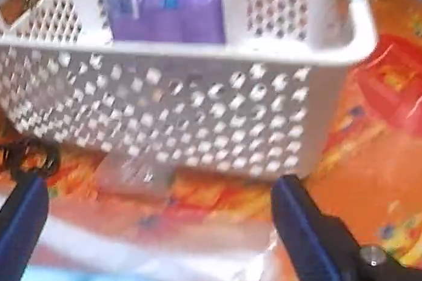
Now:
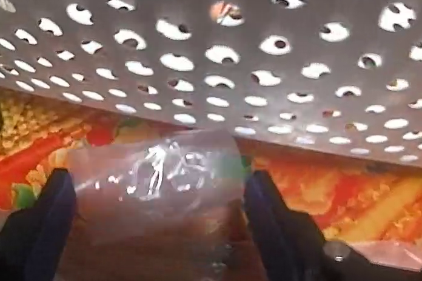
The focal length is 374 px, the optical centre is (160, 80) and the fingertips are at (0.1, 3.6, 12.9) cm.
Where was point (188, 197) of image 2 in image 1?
[137, 191]
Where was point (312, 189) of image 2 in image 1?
[208, 191]
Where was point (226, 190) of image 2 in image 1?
[160, 191]
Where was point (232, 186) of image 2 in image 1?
[163, 190]
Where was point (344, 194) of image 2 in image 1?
[227, 195]
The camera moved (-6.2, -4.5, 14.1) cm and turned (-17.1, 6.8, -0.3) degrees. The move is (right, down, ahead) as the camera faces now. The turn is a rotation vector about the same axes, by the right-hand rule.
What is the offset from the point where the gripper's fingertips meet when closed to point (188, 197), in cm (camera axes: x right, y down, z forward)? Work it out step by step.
Same point in image 1: (137, 191)
Lens distortion: small
Without the rotation = (137, 191) rotated by (17.1, -6.8, 0.3) degrees = (93, 77)
Disparity in y = 77 - 197 = -120 px
Pixels from centre = 77 - 80 = -3 px
Depth = (focal length × move down - pixels from centre × move ahead) / disparity = (374 × (-4.5) - (-3) × 14.1) / (-120) = (-1683 - (-42.3)) / (-120) = -1640.7 / (-120) = 13.7 cm
Right of the camera ≈ 1.1 cm
Down from the camera ≈ 4.5 cm
Offset = (right, down, depth) - fingertips = (1.1, 4.5, 13.7) - (0.1, 3.6, 12.9) = (1.0, 0.9, 0.8) cm
Between the fingers? maybe
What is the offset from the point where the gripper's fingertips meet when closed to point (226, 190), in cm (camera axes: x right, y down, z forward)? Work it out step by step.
Same point in image 1: (160, 191)
Lens distortion: small
Without the rotation = (160, 191) rotated by (17.1, -6.8, 0.3) degrees = (116, 76)
Disparity in y = 76 - 190 = -114 px
Pixels from centre = 76 - 80 = -4 px
Depth = (focal length × move down - pixels from centre × move ahead) / disparity = (374 × (-4.5) - (-4) × 14.1) / (-114) = (-1683 - (-56.4)) / (-114) = -1626.6 / (-114) = 14.3 cm
Right of the camera ≈ 2.6 cm
Down from the camera ≈ 4.4 cm
Offset = (right, down, depth) - fingertips = (2.6, 4.4, 14.3) - (0.1, 3.6, 12.9) = (2.5, 0.8, 1.4) cm
Between the fingers? maybe
